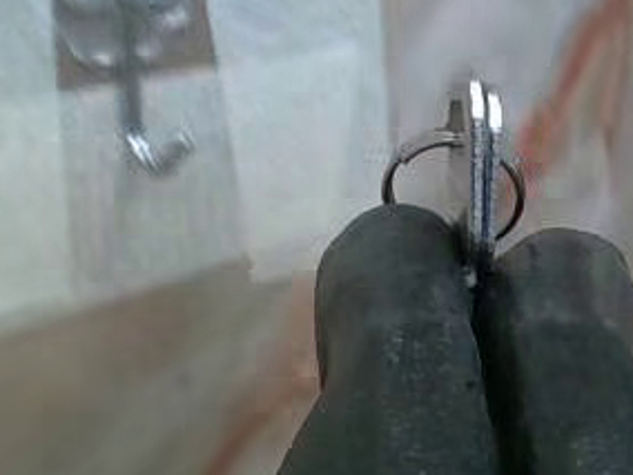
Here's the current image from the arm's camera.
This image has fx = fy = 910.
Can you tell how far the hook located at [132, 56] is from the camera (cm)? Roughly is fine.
13 centimeters

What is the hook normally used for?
It is normally used for hanging things up.

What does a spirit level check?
It checks whether a surface is level or upright.

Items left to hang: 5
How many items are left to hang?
There are 5 items left to hang.

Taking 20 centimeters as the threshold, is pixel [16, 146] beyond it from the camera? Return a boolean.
False

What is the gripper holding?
Flat silver metal pieces on a ring, probably keys.

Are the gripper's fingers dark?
Yes, they're dark grey or black.

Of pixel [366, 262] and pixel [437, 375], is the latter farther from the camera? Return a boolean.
False

